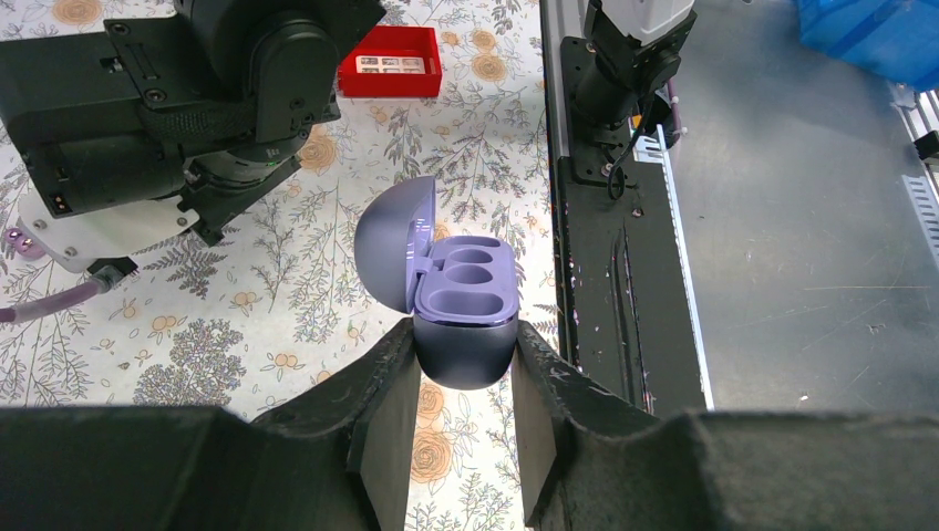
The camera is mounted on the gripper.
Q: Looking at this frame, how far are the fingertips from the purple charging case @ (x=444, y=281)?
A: About 2.8 centimeters
